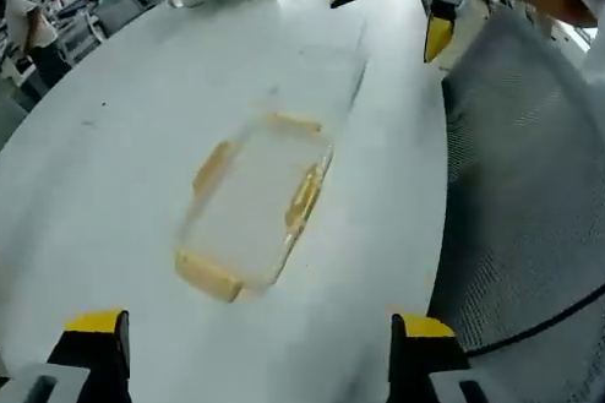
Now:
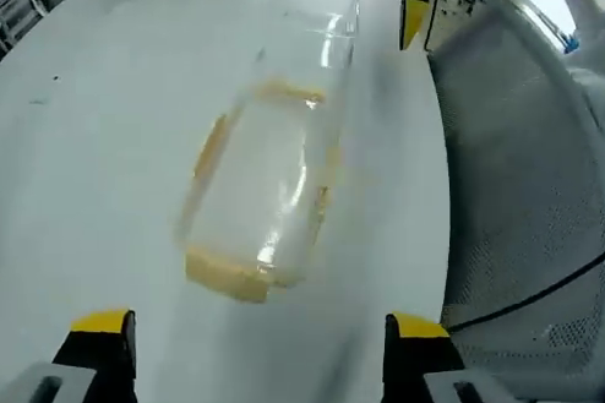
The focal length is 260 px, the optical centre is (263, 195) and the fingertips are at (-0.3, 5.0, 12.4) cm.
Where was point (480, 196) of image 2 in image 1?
[487, 216]
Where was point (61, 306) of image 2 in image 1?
[79, 293]
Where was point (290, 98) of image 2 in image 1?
[293, 128]
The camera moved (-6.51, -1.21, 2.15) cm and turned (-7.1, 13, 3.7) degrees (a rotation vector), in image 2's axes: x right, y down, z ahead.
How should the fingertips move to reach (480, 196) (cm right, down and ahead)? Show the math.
Same point in image 1: (487, 216)
Lens distortion: too large to triangulate
Depth by eye ~ 20.0 cm
Right of the camera ~ 22.7 cm
Down from the camera ~ 0.1 cm
Offset = (right, down, depth) - fingertips = (22.7, 0.1, 20.0) - (-0.3, 5.0, 12.4) = (23.0, -4.9, 7.6) cm
Between the fingers? no
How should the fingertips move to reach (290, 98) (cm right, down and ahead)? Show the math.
Same point in image 1: (293, 128)
Lens distortion: small
Without the rotation = (293, 128) rotated by (7.1, -13, -3.7) degrees = (228, 92)
Shift in x = 228 - 290 = -62 px
Pixels from centre = 228 - 263 = -35 px
Depth = (focal length * move right - pixels from centre * move ahead) / shift = (260 * (-6.51) - (-35) * 2.15) / (-62) = (-1692.6 - (-75.25)) / (-62) = -1617.35 / (-62) = 26.1 cm
Right of the camera ~ 2.9 cm
Down from the camera ~ -10.3 cm
Offset = (right, down, depth) - fingertips = (2.9, -10.3, 26.1) - (-0.3, 5.0, 12.4) = (3.2, -15.3, 13.7) cm
Between the fingers? no
